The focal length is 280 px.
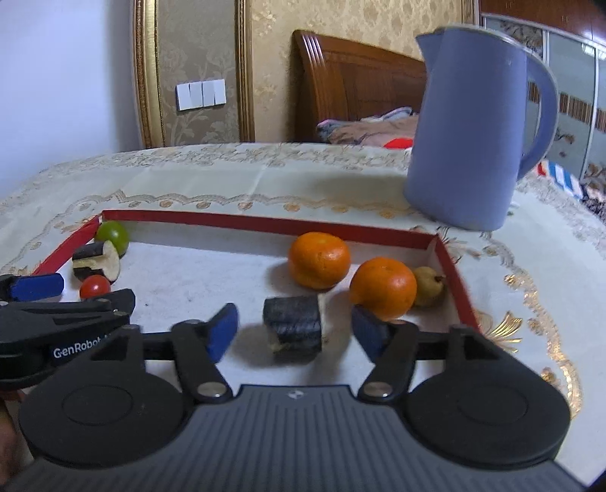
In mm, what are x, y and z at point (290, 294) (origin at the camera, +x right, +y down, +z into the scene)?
(-3, 39, 200)

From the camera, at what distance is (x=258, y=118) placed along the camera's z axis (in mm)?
1046

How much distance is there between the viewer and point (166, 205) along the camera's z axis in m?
0.329

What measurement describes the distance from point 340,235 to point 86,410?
0.202 metres

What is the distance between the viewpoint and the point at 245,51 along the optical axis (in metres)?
0.836

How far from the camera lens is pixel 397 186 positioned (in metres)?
0.375

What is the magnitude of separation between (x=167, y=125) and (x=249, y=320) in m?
0.851

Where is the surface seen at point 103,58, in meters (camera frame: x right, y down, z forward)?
(-0.625, -0.593, 0.617)

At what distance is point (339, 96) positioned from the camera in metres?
1.106

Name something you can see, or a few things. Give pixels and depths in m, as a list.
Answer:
- lilac kettle (470,144): 0.250 m
- small yellowish pear (430,286): 0.177 m
- wooden headboard (352,83): 1.145 m

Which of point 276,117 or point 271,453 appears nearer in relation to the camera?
point 271,453

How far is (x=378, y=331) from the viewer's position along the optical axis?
9.5cm

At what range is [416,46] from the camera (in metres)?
1.463

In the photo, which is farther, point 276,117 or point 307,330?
point 276,117

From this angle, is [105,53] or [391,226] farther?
[105,53]

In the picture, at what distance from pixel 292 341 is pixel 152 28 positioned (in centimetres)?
94.3

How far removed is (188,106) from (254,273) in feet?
2.706

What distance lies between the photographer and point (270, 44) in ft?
3.033
